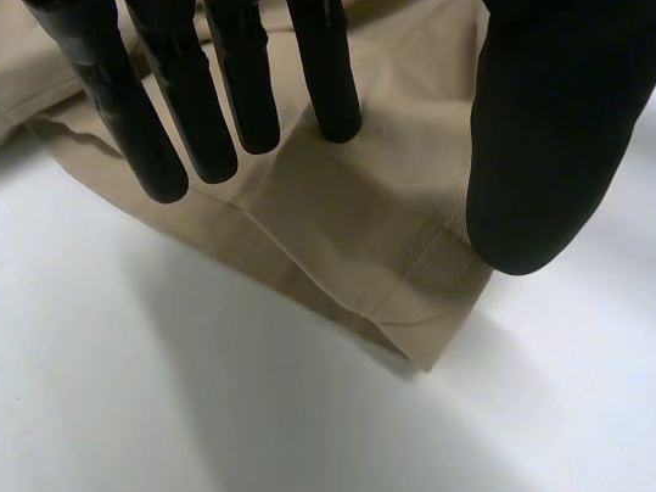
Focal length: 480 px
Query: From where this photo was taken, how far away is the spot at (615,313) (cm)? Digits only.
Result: 14.4
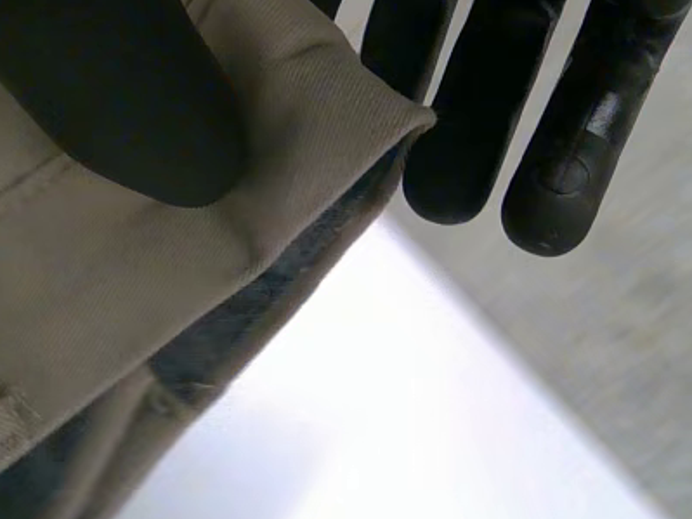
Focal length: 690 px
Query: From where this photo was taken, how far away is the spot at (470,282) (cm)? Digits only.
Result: 75.1
